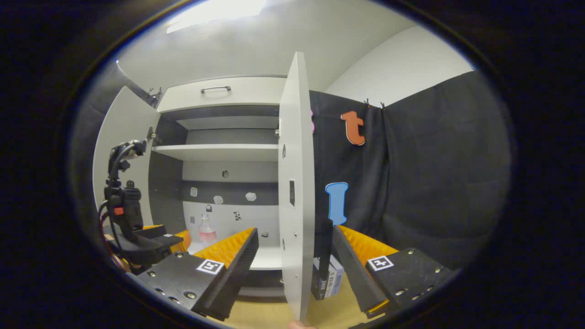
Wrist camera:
Input: What distance separates pixel (277, 146) from the camera in mm? Number only.
Output: 402
Input: Is it pixel (209, 161) or pixel (333, 71) that's farther from the camera?
Output: pixel (333, 71)
Input: How much more remote from the camera is pixel (377, 95) than pixel (234, 218) in mm? Number only.
Output: 559
Input: whether pixel (220, 67) is farther from the viewer than pixel (313, 73)
True or false?
Output: false
